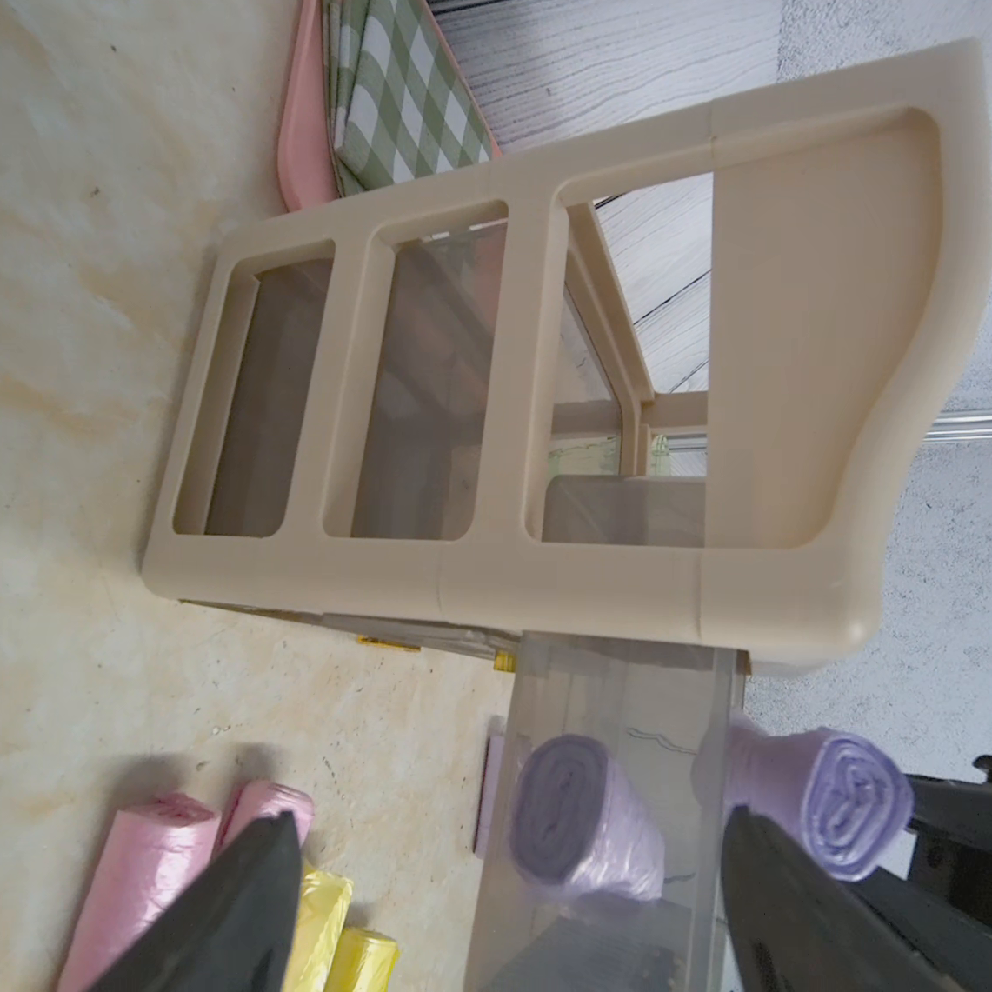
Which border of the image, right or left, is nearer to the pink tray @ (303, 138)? Left.
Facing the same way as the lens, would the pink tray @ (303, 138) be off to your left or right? Left.
